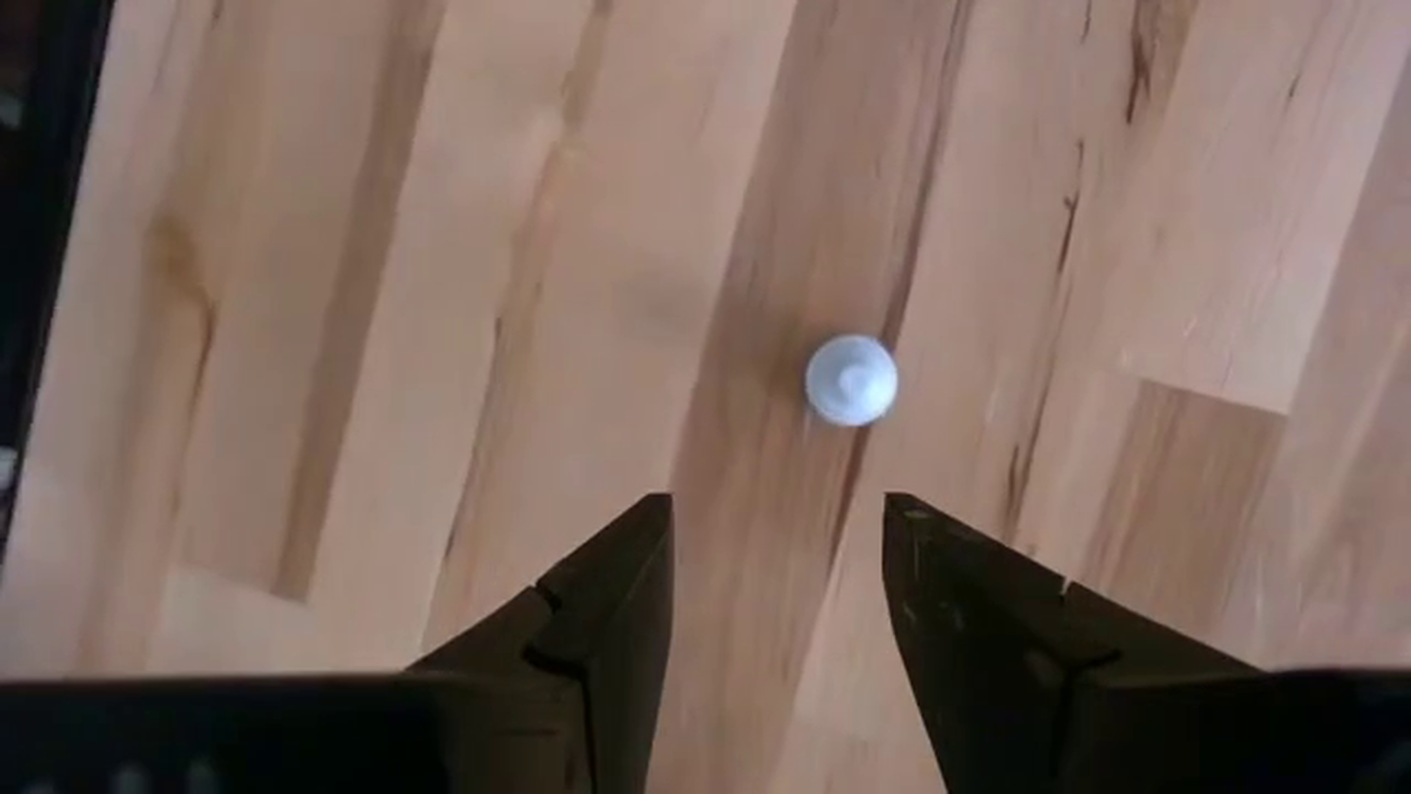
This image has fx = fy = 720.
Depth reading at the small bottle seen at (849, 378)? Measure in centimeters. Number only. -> 13.6
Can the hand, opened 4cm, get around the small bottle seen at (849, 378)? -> Yep
